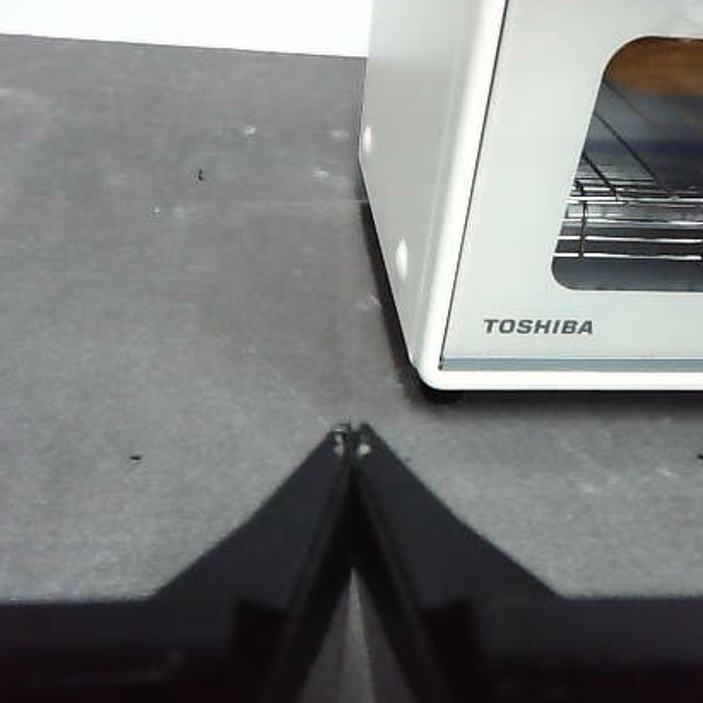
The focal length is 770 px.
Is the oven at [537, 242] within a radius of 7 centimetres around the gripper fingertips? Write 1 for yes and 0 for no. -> 0
